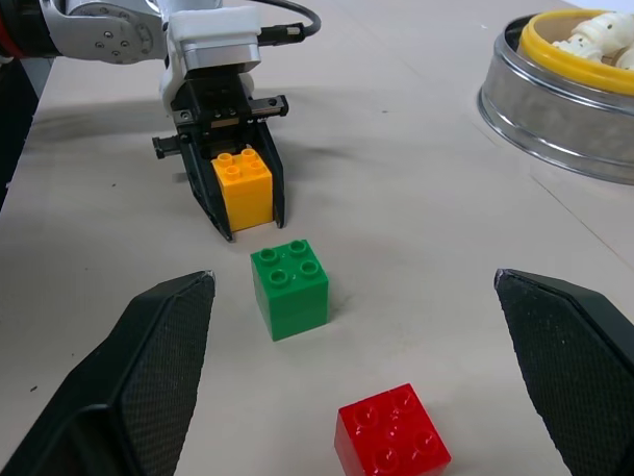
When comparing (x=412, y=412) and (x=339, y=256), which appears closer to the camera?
(x=412, y=412)

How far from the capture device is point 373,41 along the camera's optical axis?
0.50 metres

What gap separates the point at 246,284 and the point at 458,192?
16.9cm

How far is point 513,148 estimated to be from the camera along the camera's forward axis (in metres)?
0.34

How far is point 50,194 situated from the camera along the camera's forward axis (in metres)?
0.28

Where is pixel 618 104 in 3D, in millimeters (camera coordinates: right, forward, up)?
(216, 291, 95)

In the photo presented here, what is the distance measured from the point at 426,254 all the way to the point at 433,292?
0.093 ft

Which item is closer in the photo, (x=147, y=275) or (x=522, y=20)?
(x=147, y=275)

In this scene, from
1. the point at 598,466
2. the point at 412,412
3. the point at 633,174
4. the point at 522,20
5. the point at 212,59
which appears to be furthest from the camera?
the point at 522,20

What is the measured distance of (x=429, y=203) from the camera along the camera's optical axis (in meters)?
0.29

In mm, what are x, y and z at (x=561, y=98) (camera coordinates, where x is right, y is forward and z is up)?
(183, 305, 105)

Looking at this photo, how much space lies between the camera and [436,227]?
268 millimetres

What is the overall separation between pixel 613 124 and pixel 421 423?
11.04 inches

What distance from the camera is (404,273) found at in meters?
0.24

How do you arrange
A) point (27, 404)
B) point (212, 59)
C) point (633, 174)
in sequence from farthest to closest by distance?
point (633, 174)
point (212, 59)
point (27, 404)

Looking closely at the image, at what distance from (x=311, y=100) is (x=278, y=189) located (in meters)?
0.16

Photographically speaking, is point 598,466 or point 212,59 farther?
point 212,59

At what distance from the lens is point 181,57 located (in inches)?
8.73

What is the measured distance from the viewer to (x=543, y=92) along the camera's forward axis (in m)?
0.31

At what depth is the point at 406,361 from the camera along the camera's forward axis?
0.20 metres

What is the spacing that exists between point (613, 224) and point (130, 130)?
0.37 meters

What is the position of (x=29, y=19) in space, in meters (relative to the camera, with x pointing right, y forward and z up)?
(-0.185, 0.262, 0.141)

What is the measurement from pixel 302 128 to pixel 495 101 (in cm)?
17.2
